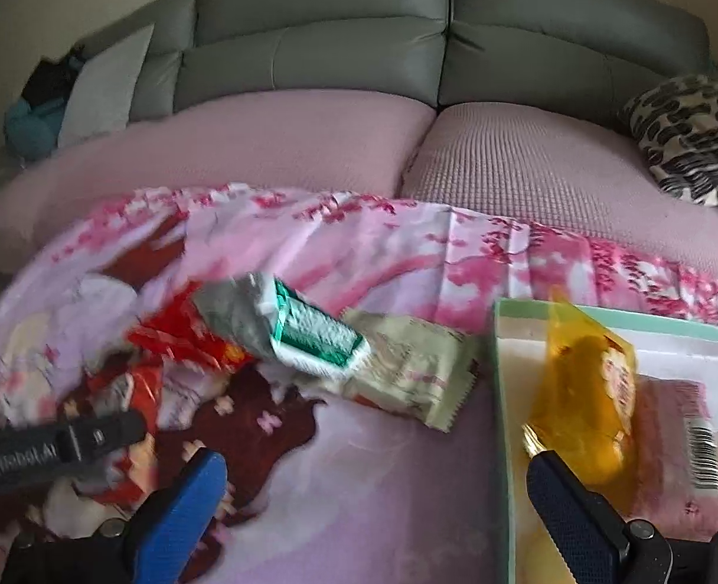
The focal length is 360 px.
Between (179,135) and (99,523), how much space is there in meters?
0.68

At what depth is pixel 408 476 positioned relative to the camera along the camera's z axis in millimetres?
147

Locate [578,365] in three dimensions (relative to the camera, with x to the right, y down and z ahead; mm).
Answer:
(94, 28, 133)

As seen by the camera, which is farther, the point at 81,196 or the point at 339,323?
the point at 81,196

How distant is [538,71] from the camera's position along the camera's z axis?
0.65 metres

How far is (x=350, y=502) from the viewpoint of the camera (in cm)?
14.0

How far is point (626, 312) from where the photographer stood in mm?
178

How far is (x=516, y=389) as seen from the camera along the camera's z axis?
175 millimetres

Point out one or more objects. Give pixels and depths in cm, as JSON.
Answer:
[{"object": "pale packet", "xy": [415, 377], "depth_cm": 16.9}, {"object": "pink packet", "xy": [669, 436], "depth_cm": 10.4}]

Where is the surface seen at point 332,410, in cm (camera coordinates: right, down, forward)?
(-1.4, 5.9, 17.6)

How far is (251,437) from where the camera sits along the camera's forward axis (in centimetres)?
16.5

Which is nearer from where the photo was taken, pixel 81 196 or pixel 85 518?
pixel 85 518

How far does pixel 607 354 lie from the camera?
13.2 cm

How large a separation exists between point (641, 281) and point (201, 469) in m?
0.33

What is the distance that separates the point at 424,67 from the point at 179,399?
0.87m

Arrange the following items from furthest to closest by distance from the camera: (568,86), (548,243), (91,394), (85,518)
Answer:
(568,86), (548,243), (91,394), (85,518)

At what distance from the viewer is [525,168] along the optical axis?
393 mm
